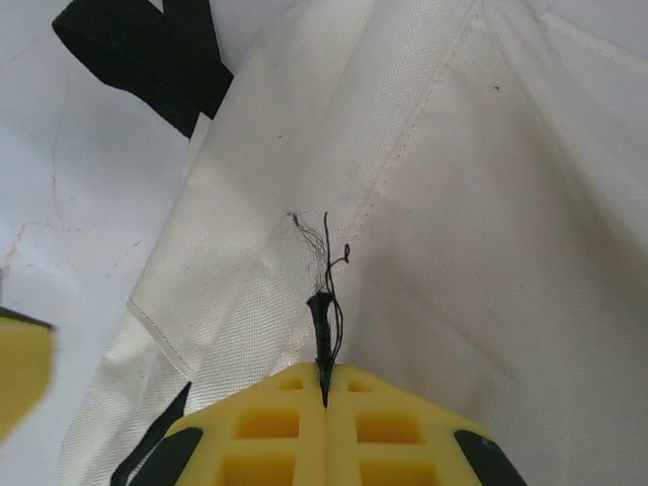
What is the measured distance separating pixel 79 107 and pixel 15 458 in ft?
0.681

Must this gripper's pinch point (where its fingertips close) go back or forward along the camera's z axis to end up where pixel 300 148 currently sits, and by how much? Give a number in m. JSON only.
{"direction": "forward", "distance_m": 0.071}

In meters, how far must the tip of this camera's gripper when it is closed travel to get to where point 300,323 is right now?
0.045

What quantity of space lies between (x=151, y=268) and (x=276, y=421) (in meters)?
0.132

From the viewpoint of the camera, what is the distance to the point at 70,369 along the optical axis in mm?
226

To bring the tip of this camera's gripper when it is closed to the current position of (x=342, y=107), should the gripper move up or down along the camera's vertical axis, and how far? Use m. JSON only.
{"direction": "up", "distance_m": 0.087}

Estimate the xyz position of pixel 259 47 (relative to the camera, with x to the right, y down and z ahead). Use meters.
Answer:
(-0.028, -0.088, 0.178)

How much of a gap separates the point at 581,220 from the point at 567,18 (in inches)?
3.28

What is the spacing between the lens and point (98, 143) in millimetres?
227

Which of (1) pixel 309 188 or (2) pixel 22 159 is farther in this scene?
(2) pixel 22 159

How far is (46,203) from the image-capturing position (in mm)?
231

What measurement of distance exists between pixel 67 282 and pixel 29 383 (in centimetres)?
17.3

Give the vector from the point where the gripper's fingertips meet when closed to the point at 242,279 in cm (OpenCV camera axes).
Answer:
(-3.3, -1.9, 6.5)

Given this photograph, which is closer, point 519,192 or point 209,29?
point 519,192

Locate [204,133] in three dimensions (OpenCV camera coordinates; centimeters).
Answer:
(-6.2, -5.7, 20.7)

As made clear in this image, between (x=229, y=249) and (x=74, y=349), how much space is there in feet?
0.434

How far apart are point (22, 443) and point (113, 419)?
0.116 meters

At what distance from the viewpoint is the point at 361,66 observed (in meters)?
0.157

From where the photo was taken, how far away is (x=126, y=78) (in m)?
0.199

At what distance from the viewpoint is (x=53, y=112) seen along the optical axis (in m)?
0.232

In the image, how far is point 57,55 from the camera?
0.232 metres

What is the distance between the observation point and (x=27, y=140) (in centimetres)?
23.4

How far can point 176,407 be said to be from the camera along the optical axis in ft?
0.486

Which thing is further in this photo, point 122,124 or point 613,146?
point 122,124

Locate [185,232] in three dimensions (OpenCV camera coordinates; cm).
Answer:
(-6.1, -0.5, 17.8)
